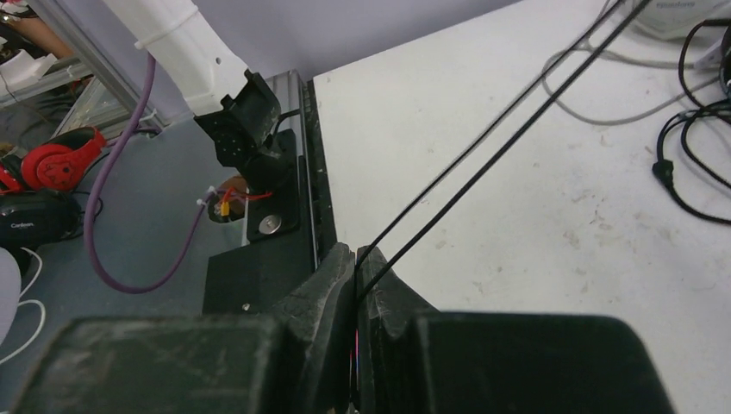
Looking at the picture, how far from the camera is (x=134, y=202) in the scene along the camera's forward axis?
60.0 cm

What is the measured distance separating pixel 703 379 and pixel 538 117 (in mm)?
298

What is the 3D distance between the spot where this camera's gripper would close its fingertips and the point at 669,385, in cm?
27.2

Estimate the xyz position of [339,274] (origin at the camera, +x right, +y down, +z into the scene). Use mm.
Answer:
(-7, 19, 107)

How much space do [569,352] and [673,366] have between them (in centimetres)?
33.3

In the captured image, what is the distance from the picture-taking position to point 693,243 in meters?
0.318

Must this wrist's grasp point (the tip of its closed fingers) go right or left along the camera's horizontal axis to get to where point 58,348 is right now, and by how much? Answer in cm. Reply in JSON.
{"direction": "left", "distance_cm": 2.3}

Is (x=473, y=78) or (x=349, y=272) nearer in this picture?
(x=349, y=272)

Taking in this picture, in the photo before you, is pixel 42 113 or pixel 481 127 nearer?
pixel 481 127

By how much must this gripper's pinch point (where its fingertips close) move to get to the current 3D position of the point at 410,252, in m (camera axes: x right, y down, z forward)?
(0.053, 0.030, 0.245)

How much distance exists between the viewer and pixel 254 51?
0.676 m

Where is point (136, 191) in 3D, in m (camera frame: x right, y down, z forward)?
(-0.376, -0.026, 0.617)

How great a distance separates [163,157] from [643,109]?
0.716 m

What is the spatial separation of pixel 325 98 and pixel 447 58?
21.0 cm

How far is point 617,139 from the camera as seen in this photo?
1.337 feet

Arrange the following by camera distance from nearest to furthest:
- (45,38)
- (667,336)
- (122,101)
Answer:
(667,336) < (122,101) < (45,38)

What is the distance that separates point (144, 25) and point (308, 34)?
372 millimetres

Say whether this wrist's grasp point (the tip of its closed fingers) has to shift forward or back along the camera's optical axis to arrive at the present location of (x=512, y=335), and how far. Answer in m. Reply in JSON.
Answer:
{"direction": "back", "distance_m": 0.117}

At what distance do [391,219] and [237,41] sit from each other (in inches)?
18.12

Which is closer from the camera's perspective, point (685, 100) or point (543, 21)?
point (685, 100)

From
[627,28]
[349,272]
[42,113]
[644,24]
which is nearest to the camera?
[349,272]

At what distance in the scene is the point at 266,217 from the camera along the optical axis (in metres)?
0.475

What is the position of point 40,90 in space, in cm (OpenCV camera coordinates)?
(-93.4, -33.7, 107.2)

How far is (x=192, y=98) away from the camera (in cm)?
38.8

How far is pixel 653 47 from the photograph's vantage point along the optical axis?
479mm

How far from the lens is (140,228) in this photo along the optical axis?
55.2cm

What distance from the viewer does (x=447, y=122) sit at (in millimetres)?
506
